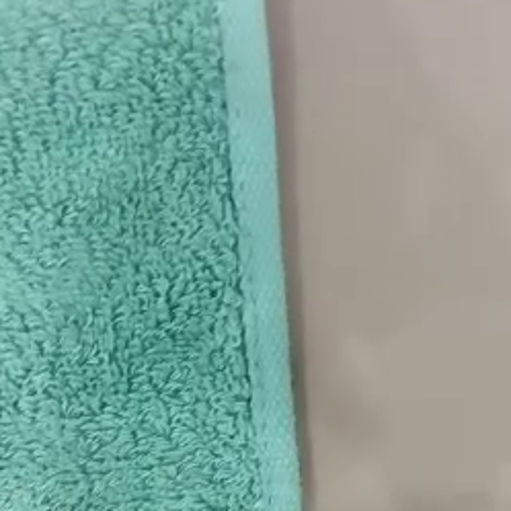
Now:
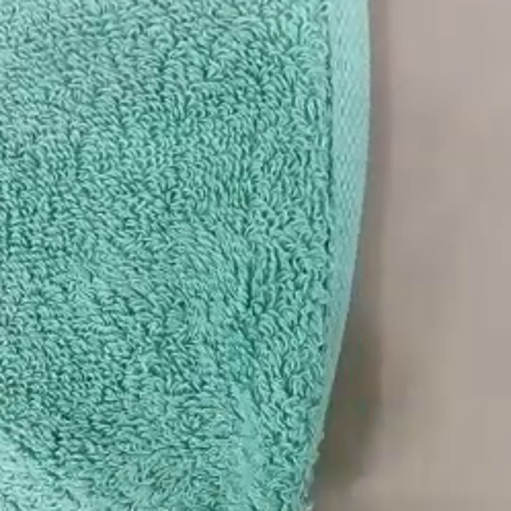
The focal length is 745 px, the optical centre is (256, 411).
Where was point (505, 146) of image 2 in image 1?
[418, 144]
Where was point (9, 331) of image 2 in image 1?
out of view
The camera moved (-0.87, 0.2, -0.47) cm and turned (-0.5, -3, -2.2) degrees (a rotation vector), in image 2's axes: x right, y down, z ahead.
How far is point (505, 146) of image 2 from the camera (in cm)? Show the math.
Match in image 1: (418, 144)
Lens distortion: too large to triangulate
Depth by eye: about 11.9 cm
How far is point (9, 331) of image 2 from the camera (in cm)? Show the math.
Match in image 1: out of view, so can't triangulate
Depth by eye: about 13.9 cm
